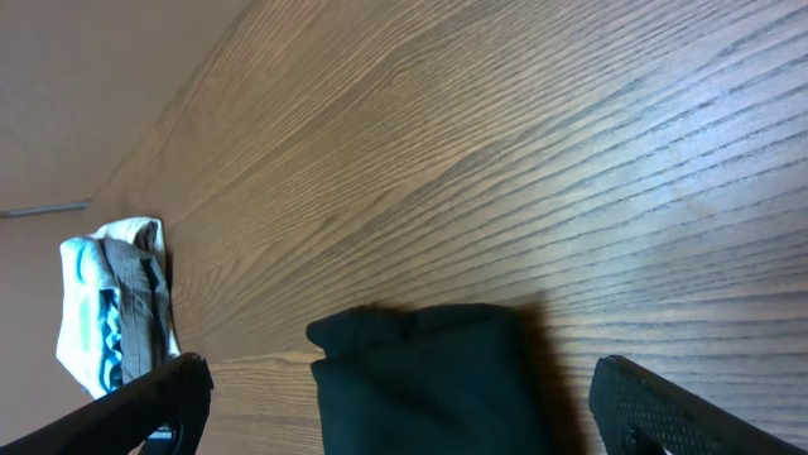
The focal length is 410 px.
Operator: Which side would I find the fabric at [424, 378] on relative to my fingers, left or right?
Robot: Right for the fabric at [424, 378].
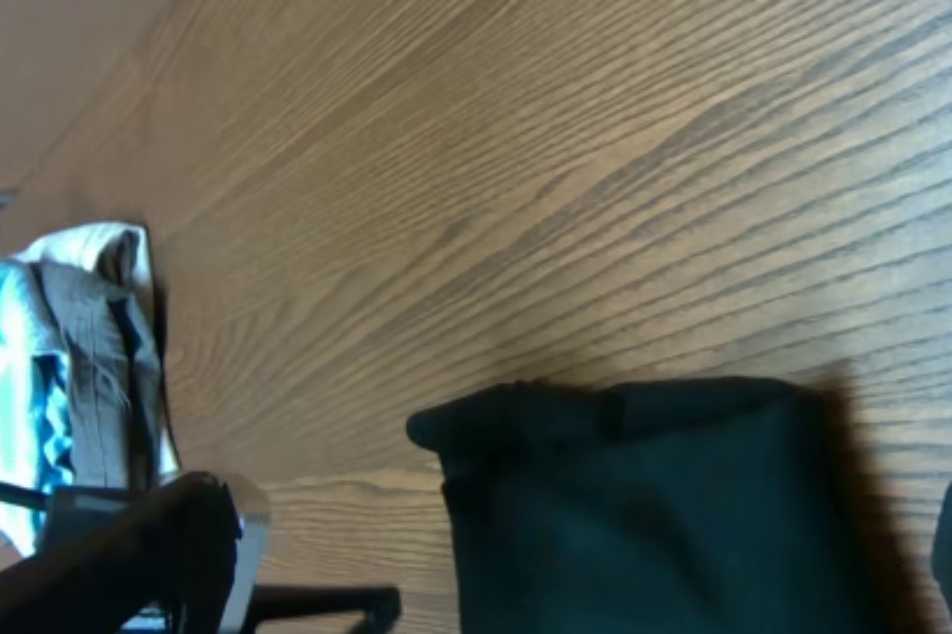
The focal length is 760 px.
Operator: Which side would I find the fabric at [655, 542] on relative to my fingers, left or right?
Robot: Right for the fabric at [655, 542].
